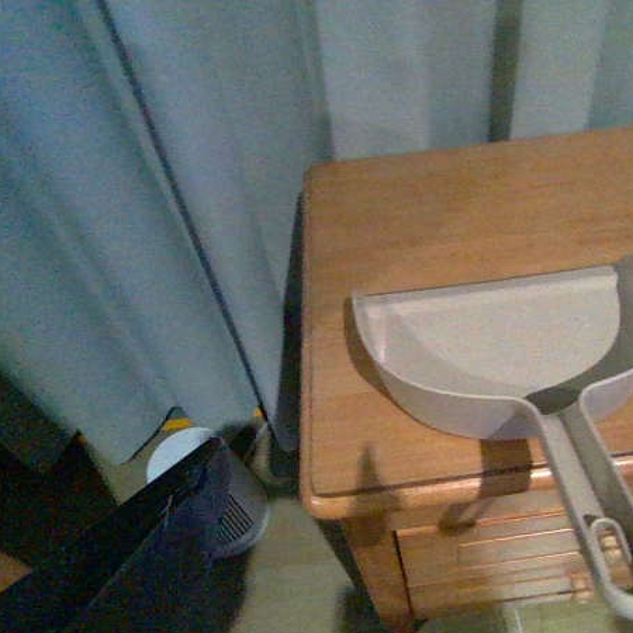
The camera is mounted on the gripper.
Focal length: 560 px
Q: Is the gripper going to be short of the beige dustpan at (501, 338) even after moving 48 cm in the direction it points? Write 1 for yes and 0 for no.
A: 0
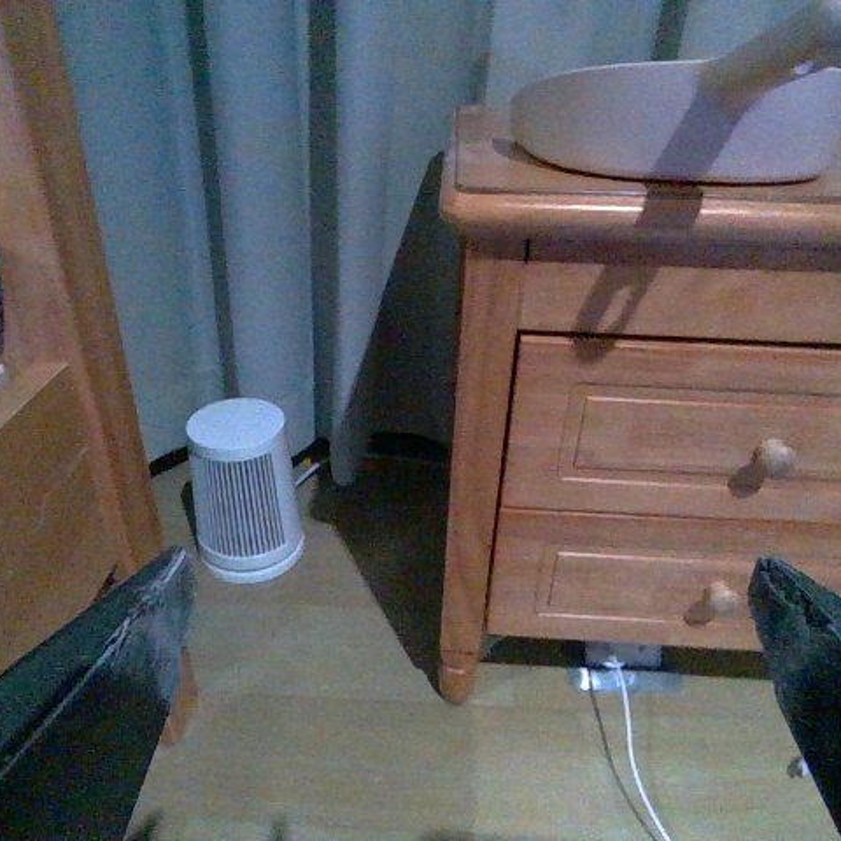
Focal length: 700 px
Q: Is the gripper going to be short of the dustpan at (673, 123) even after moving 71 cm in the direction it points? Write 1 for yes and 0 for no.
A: 0
